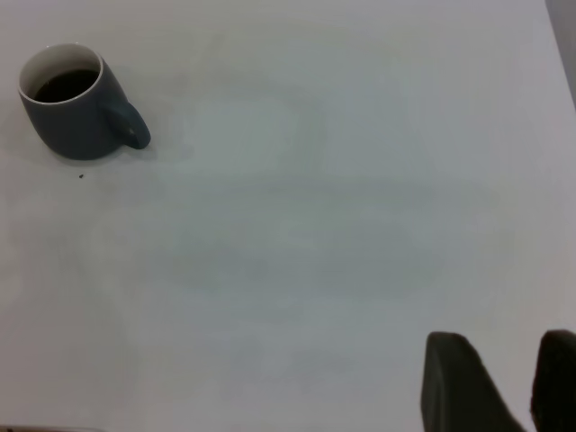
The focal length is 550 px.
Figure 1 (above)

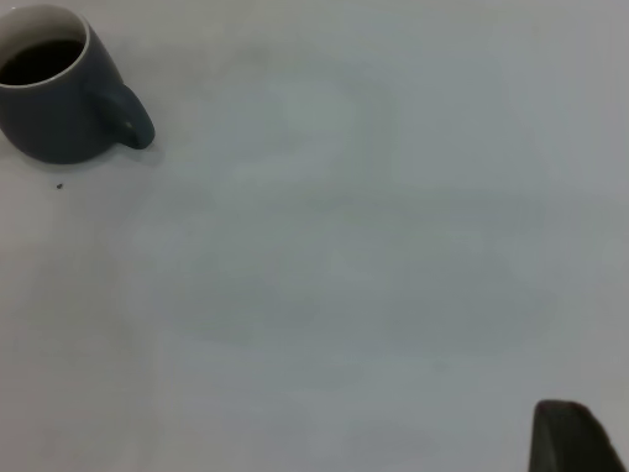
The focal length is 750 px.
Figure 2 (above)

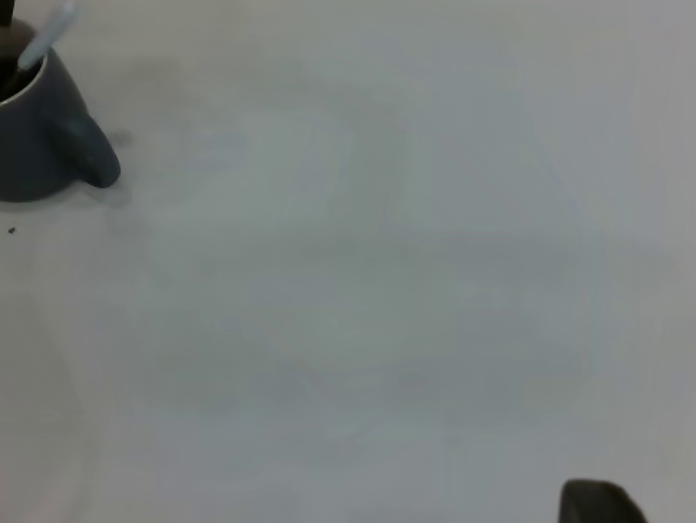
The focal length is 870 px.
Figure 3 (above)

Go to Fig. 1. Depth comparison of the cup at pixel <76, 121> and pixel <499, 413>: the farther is the cup at pixel <76, 121>.
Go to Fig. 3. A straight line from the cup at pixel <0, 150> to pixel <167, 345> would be 15 cm long.
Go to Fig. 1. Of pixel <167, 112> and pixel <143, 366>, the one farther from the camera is pixel <167, 112>.
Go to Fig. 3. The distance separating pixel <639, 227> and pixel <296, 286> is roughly 22 cm.
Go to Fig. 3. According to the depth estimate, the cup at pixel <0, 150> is 53 cm from the camera.
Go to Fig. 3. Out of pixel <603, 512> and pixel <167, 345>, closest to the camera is pixel <603, 512>.
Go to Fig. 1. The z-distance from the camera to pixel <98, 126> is 54 cm.
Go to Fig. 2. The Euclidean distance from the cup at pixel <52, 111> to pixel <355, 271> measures 24 cm.
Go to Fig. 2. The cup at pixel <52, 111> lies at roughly 53 cm from the camera.
